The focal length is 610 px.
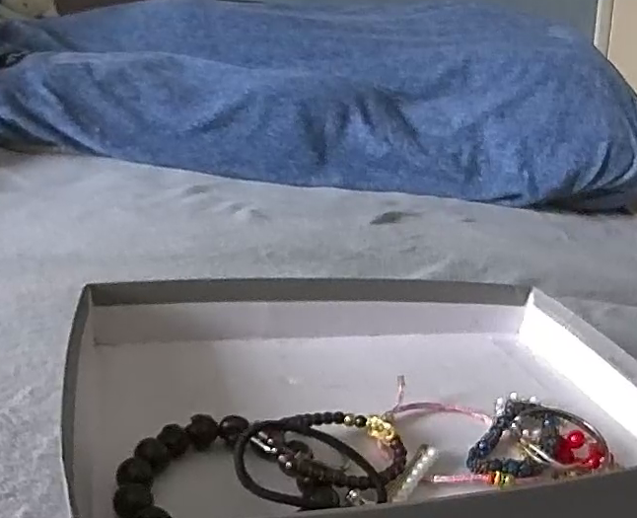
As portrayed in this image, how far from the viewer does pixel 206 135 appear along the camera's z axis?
95.4 centimetres

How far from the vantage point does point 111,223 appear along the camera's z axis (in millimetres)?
549

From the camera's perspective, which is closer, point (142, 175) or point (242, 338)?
point (242, 338)

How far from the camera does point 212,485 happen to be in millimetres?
217

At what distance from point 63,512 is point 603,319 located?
468 mm

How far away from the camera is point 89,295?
309 millimetres

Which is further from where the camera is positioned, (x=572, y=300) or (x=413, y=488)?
(x=572, y=300)

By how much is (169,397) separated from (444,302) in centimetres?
18.8

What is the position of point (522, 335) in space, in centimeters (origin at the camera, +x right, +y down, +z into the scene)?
(14.1, 4.7, 40.3)

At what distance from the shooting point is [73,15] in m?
1.203

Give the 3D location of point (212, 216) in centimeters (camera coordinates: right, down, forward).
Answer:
(-10.4, -4.4, 60.5)

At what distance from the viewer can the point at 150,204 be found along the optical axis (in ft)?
2.080

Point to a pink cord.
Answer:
(452, 408)

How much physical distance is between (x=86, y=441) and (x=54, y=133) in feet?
2.648

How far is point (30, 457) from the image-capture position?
21.7 cm

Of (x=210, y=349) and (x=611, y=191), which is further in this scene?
(x=611, y=191)

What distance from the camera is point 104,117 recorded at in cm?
92.4

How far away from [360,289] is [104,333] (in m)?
0.150

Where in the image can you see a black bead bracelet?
(162, 455)
